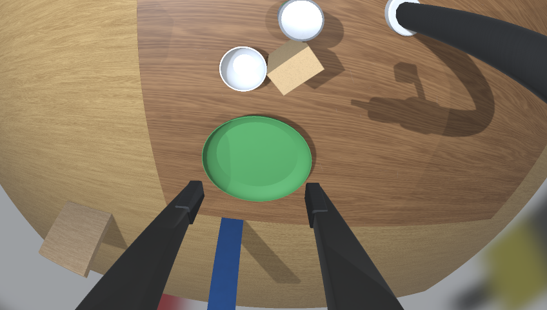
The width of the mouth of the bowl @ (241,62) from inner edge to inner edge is 0.088 metres.
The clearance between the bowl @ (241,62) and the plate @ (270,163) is 0.058 metres.
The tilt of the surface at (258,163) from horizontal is 0°.
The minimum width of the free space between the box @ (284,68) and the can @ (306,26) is 0.005 metres.
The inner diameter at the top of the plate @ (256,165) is 0.273 metres.
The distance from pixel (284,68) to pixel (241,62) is 0.157 metres.
